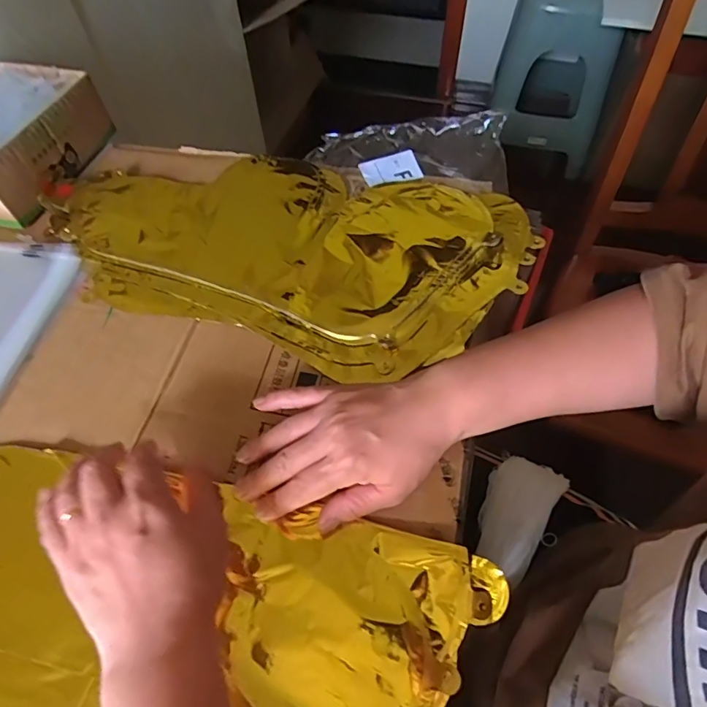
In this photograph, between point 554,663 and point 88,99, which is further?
point 88,99

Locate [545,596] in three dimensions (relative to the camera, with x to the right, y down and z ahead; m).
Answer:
(0.164, 0.207, 0.411)

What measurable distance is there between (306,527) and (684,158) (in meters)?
1.03

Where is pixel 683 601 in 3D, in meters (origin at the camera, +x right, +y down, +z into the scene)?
(0.148, 0.112, 0.216)

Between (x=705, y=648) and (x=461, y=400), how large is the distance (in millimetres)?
170

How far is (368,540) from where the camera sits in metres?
0.33

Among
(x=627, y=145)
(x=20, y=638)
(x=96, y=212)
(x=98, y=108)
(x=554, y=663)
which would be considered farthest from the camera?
(x=627, y=145)

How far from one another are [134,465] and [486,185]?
43.5cm

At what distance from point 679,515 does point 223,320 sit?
37.8 cm

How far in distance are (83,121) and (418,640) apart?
60.7cm

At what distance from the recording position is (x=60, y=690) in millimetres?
286

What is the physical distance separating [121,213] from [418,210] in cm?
30.6

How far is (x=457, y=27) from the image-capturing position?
179.3 centimetres

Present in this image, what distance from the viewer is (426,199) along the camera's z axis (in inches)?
19.97

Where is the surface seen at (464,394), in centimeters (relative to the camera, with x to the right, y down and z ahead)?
(7.5, 2.8, 32.4)

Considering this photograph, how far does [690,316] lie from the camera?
30.4 centimetres

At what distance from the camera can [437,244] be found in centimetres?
46.5

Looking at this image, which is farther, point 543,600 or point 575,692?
point 543,600

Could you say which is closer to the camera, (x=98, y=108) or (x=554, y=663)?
(x=554, y=663)

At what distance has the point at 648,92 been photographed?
861 millimetres

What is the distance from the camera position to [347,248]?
1.523 feet

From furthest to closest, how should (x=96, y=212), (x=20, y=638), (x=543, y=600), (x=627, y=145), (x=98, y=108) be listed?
(x=627, y=145)
(x=98, y=108)
(x=96, y=212)
(x=543, y=600)
(x=20, y=638)

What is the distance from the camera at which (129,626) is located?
237 mm
